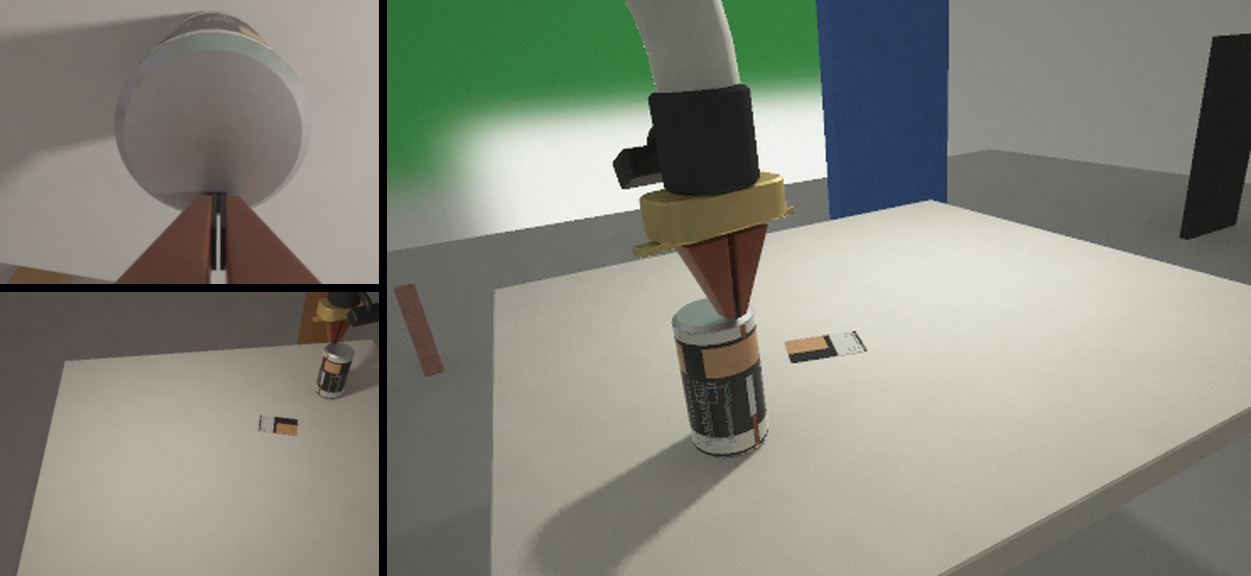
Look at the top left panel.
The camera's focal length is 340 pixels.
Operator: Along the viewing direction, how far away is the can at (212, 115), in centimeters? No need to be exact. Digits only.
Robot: 11
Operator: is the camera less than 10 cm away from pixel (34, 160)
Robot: Nope
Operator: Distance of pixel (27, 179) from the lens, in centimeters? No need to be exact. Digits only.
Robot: 27
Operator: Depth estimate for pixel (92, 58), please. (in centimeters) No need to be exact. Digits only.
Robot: 22
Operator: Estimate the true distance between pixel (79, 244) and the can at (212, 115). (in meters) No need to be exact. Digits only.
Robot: 0.23
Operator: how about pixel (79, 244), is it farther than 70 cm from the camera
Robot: Nope
